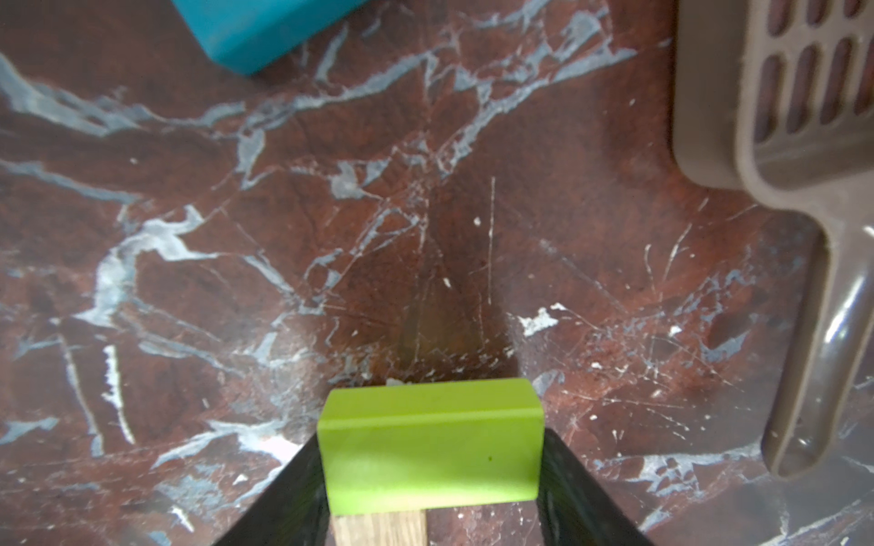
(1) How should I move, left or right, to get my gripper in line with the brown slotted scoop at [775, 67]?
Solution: right
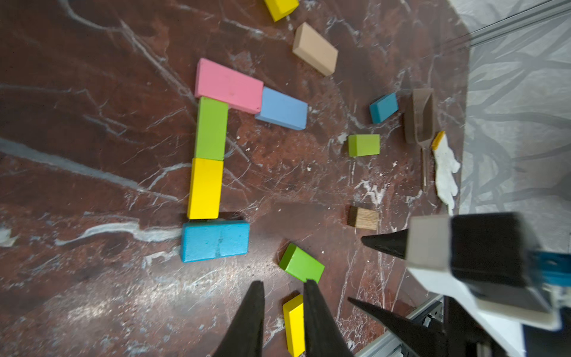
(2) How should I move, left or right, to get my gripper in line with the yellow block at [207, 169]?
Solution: left
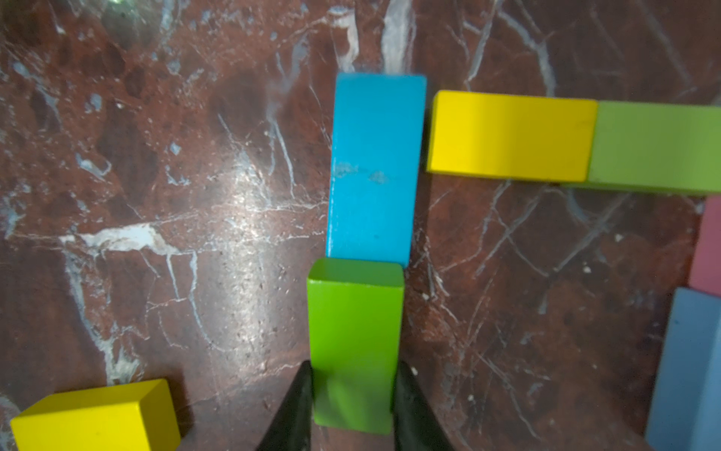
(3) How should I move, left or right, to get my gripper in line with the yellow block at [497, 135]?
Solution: right
